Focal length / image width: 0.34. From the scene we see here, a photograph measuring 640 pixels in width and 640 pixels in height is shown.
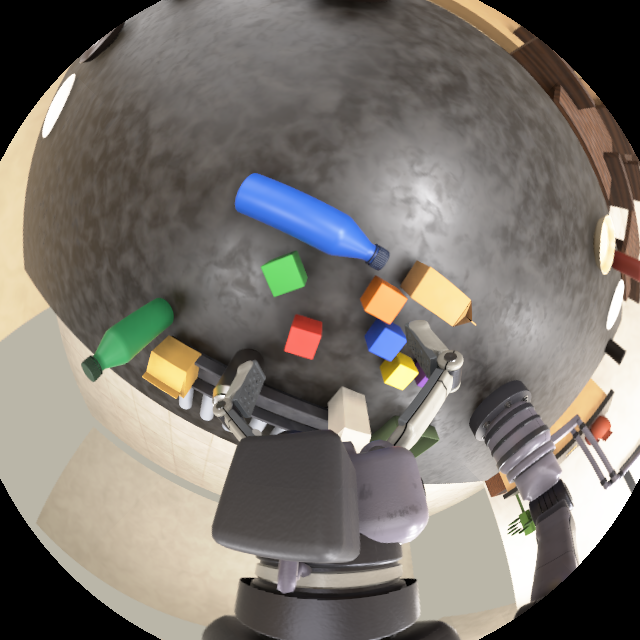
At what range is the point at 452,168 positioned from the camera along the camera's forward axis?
21.9cm

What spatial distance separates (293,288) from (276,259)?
0.141 feet

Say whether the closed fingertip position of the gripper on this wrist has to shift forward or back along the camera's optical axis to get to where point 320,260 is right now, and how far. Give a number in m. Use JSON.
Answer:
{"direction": "forward", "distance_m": 0.166}

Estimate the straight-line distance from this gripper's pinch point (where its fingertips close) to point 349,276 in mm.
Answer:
196

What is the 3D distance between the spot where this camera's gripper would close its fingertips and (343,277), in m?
0.195

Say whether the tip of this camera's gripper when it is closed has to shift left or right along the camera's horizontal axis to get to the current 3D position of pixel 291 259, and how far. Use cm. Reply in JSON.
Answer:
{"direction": "left", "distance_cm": 4.1}

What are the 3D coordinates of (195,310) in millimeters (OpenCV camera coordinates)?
(-219, -17, 334)

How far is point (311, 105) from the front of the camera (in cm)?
19.2

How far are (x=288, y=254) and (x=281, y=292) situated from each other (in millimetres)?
49

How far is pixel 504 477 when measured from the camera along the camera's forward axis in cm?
175.6

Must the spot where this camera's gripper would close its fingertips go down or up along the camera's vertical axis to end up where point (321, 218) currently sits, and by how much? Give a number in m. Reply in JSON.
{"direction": "up", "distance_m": 0.132}

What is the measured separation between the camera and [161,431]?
218.1 cm

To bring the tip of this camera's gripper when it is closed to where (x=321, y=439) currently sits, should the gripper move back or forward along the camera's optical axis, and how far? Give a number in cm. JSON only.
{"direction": "back", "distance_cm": 9.3}

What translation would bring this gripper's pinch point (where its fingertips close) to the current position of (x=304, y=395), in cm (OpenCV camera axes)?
(-3.7, 12.9, 27.8)

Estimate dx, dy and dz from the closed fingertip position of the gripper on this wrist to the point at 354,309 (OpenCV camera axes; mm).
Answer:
(46, -36, 196)

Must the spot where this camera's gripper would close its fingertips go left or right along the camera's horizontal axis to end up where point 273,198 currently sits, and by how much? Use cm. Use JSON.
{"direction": "left", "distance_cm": 5.8}

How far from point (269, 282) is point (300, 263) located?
5.0 cm

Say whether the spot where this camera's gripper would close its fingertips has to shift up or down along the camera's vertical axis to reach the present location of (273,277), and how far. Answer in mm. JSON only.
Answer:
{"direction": "up", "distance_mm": 73}

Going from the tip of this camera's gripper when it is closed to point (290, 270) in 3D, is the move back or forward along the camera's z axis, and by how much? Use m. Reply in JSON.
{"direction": "forward", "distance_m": 0.129}

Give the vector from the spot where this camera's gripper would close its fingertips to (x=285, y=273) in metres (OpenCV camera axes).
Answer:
(-0.049, -0.077, 0.131)
